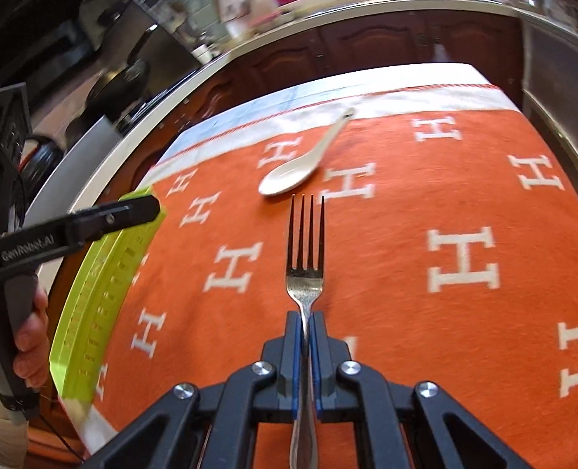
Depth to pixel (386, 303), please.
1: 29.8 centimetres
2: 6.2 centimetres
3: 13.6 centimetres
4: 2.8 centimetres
3
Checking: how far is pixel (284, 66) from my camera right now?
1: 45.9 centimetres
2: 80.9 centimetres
2
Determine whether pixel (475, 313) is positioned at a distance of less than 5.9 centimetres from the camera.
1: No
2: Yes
1
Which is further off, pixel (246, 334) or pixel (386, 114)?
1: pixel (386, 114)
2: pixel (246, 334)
1
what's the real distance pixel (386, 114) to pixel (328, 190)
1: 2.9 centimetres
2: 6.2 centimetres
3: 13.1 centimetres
3
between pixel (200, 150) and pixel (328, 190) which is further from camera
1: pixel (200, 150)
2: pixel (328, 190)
1
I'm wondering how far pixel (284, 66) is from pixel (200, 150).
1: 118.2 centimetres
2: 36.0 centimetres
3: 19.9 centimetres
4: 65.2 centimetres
4
